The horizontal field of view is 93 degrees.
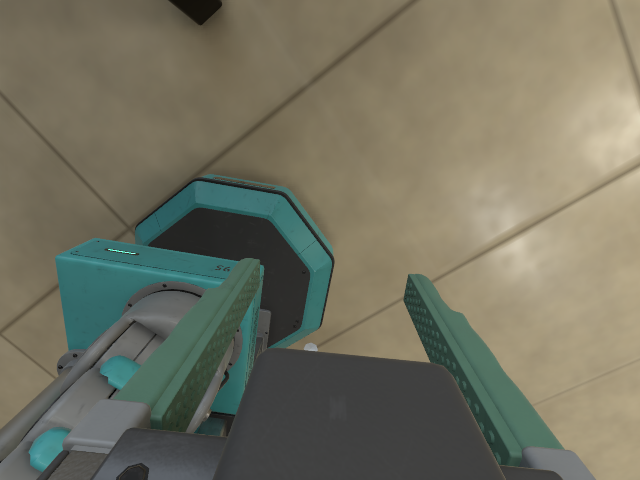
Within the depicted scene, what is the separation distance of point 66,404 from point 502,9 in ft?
3.089

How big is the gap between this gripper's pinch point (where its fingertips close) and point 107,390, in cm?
27.9

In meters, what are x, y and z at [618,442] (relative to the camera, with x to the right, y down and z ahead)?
(1.035, 0.702, 1.044)

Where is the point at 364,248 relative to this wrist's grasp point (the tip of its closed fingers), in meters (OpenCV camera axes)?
(0.114, 0.001, 0.651)

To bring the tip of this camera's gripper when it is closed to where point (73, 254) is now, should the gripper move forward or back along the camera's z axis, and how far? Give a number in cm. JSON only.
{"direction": "forward", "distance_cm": 26.0}

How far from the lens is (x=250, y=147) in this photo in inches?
28.89

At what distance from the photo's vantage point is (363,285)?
85.7 centimetres

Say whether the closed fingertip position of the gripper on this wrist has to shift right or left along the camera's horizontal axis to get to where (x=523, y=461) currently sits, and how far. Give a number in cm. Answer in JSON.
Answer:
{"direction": "right", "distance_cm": 3.9}

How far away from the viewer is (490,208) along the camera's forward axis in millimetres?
772

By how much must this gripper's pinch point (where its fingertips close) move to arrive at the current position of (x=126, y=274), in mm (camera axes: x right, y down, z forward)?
(-278, 26, 256)

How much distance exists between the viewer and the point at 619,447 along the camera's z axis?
1.052 m

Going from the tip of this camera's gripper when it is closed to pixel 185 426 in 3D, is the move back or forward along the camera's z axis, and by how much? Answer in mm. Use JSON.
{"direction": "back", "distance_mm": 83}

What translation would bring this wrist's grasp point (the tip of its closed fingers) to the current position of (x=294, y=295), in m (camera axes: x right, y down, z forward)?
(-0.065, 0.105, 0.522)

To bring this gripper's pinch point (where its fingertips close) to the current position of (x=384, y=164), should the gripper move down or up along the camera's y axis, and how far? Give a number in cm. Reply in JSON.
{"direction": "up", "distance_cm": 20.8}

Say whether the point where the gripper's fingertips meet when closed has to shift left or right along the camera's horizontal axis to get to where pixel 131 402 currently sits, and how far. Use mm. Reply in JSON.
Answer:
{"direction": "left", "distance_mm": 51}

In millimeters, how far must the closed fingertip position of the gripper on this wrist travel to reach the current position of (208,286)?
310

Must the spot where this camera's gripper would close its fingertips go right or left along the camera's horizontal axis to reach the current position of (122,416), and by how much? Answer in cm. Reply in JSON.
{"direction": "left", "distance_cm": 5.0}

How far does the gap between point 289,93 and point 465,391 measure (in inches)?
28.34

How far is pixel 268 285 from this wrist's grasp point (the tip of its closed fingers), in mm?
536

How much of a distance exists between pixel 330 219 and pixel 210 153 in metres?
0.341
